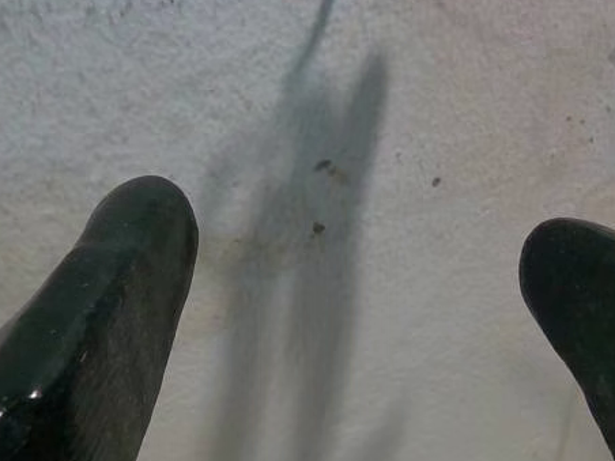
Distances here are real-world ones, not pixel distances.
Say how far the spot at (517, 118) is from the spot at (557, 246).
Approximately 14.4 cm.

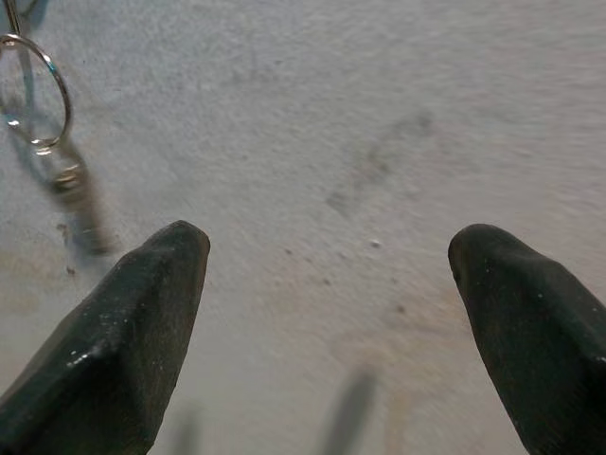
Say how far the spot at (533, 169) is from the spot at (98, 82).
Approximately 16.1 cm.

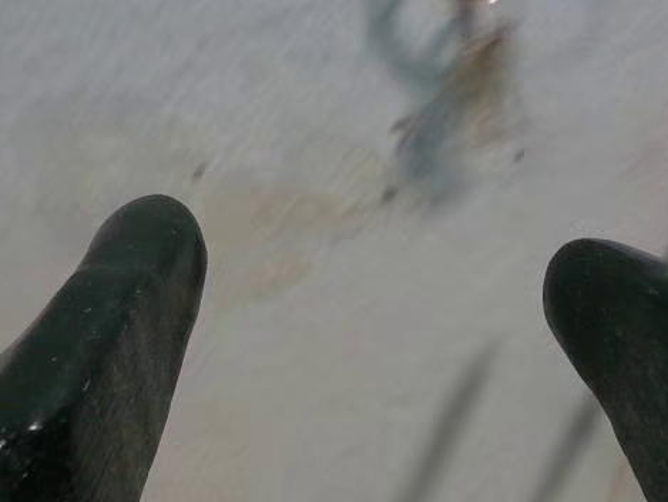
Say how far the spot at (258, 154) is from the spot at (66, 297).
Approximately 11.1 cm.

